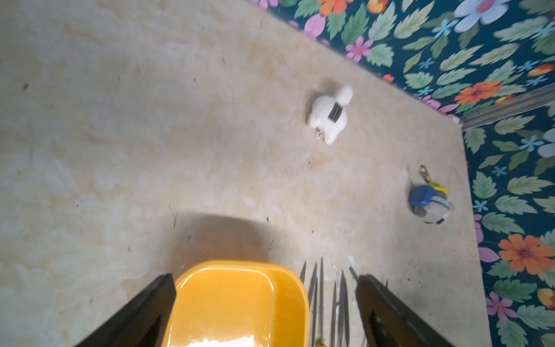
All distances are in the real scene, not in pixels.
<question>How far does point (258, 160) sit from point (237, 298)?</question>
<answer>189 mm</answer>
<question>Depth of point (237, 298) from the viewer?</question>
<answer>263 mm</answer>
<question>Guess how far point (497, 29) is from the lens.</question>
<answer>400 mm</answer>
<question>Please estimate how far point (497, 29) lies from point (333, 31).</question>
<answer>332 mm</answer>
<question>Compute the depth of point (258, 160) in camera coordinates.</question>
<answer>319 mm</answer>
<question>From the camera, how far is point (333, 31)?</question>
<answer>430 mm</answer>
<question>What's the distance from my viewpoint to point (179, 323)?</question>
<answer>84 mm</answer>
